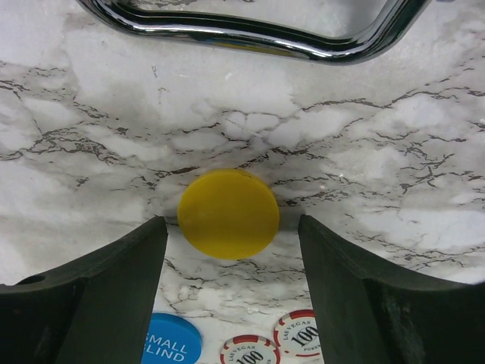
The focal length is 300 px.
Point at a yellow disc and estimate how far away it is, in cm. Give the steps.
Position in the image: (228, 212)
Edges: (177, 214), (278, 214)
Size in pixels = 278 - 177 = 101 px
Actual size ≈ 4.9 cm
Distance from the camera = focal length × actual size / size in pixels = 300 × 4.9 / 101 = 14.6 cm
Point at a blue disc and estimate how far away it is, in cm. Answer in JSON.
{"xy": [174, 340], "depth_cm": 18.8}
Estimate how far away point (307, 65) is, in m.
0.120
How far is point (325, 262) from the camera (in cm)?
10.0
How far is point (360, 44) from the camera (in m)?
0.106
